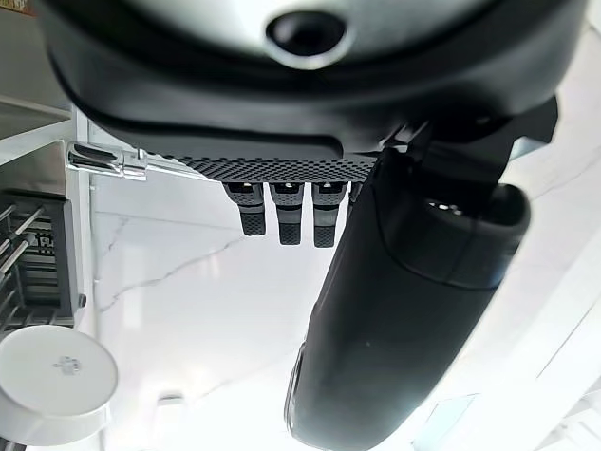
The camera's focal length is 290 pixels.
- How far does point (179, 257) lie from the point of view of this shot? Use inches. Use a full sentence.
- Looking through the camera, point (179, 257) is about 29.3in away.
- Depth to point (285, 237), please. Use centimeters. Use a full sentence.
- Point (285, 237) lies at roughly 20.9cm from the camera.
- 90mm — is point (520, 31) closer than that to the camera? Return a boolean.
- True
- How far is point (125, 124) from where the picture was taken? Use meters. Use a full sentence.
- In this image, the depth of point (125, 124) is roughly 0.064m.
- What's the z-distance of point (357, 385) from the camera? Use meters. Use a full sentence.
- Point (357, 385) lies at roughly 0.079m from the camera.
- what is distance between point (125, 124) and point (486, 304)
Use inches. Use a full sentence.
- Measured point to point, point (125, 124) and point (486, 304) are 3.5in apart.
